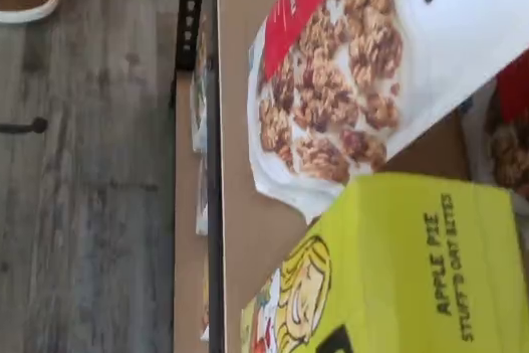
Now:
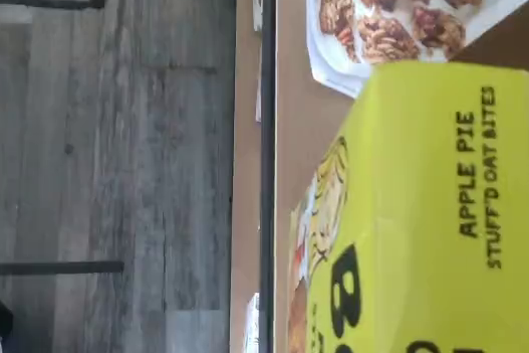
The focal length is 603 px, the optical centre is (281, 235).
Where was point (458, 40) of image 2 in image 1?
[381, 155]
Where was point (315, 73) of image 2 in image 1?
[258, 185]
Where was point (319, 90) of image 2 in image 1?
[262, 199]
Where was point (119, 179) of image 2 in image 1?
[57, 295]
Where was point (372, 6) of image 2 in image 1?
[307, 128]
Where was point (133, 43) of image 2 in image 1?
[74, 164]
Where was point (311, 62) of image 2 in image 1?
[254, 176]
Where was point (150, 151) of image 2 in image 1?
[89, 266]
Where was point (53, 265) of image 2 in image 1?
out of view
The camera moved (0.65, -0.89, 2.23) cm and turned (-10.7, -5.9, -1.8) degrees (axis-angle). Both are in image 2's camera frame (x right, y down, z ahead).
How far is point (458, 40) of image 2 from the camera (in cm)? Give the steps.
In image 1: (381, 155)
Lens distortion: small
Without the rotation = (381, 155) rotated by (10.7, 5.9, 1.8) degrees = (457, 37)
Shift in y = 37 - 40 = -3 px, too small to triangulate
Depth by eye ≈ 21.8 cm
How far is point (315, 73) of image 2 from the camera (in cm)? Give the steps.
In image 1: (258, 185)
Lens distortion: small
Without the rotation = (258, 185) rotated by (10.7, 5.9, 1.8) degrees = (324, 68)
Shift in x = 324 - 315 = 9 px, too small to triangulate
Depth by eye ≈ 29.3 cm
